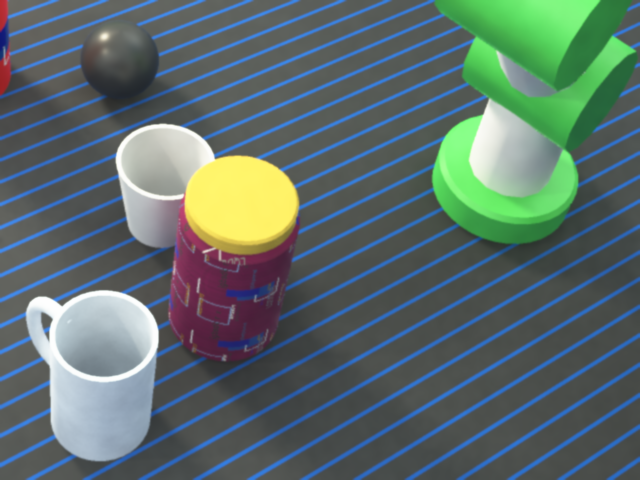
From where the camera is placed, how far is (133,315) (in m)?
0.93

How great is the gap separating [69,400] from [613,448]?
0.41 m

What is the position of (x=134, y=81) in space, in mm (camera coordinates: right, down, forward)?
(-156, -133, 1132)

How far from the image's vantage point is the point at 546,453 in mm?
1020

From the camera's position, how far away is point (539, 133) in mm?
1061

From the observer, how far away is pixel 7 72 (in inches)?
44.93

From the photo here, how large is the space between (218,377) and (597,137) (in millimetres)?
438

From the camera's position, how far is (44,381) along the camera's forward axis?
99.3 centimetres

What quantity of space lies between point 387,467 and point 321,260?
19.0 centimetres

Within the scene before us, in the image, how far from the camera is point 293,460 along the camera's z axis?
3.230 ft

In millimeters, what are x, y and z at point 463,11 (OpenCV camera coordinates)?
(95, -152, 896)

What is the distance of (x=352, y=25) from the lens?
1270mm

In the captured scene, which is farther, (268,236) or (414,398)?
(414,398)

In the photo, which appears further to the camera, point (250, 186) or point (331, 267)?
point (331, 267)

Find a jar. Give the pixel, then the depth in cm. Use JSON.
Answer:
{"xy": [232, 257], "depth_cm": 92.0}

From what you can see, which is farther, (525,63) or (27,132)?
(27,132)

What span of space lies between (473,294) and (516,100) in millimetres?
168

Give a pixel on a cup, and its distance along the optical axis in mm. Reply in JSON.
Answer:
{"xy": [159, 173], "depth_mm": 1090}

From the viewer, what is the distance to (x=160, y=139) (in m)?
1.07
